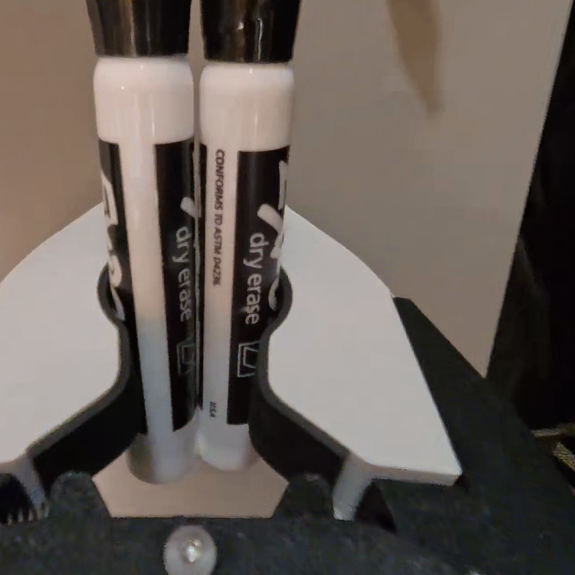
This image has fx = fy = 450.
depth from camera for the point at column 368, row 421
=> 0.075 m.
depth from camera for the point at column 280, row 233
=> 0.089 m.
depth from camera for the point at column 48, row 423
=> 0.064 m.
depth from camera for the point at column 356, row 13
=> 0.167 m.
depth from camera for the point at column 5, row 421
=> 0.063 m.
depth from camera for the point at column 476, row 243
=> 0.206 m.
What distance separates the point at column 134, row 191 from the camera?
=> Roughly 0.073 m.
